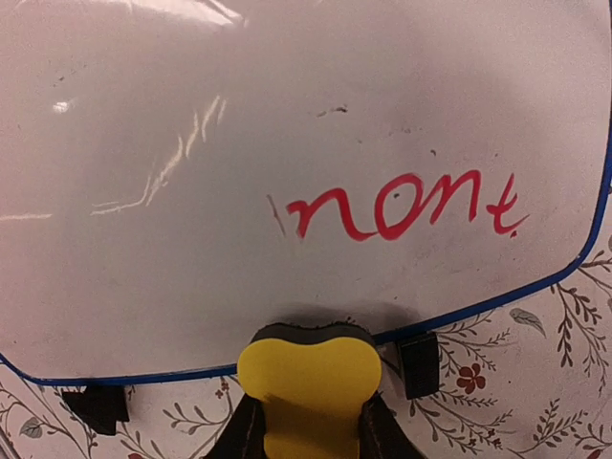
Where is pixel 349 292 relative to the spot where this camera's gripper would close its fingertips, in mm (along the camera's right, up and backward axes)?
(12, 32, -8)

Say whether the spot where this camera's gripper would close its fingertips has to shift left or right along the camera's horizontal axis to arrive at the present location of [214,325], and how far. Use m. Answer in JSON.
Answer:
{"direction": "left", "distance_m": 0.033}

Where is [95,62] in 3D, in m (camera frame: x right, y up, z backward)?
(-0.052, 0.040, -0.060)

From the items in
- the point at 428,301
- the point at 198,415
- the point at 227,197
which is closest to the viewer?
the point at 227,197

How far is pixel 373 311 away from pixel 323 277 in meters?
0.024

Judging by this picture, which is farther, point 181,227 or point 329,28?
point 181,227

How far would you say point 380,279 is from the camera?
0.100 m

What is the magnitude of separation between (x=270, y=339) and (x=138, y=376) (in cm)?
8.3

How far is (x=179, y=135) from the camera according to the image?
2.87 inches

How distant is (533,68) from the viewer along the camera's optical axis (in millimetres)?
69

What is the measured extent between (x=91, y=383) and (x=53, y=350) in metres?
0.026

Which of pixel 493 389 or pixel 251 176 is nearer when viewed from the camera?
pixel 251 176

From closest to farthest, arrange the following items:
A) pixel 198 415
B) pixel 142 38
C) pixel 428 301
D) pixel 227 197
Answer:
pixel 142 38 → pixel 227 197 → pixel 428 301 → pixel 198 415

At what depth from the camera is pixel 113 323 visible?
0.102 m

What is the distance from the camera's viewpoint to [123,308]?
9.9 cm

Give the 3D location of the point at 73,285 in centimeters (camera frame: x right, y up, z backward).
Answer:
(-8.2, -2.0, -9.2)

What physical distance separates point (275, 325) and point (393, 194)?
4.9cm

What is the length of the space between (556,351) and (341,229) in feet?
0.426

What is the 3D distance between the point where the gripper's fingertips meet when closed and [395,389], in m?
0.052

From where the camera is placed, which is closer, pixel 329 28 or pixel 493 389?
pixel 329 28

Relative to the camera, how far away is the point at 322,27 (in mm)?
63

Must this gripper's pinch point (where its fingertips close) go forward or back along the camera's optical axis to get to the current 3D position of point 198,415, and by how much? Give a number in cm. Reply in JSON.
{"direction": "forward", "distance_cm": 3.9}

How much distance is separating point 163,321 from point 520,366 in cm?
15.3

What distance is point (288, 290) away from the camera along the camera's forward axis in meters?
0.099

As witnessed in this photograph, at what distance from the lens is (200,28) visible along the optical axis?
0.200 feet

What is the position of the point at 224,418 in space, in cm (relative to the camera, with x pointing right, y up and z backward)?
(-3.9, -8.8, -13.1)

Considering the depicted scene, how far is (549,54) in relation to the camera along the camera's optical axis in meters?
0.067
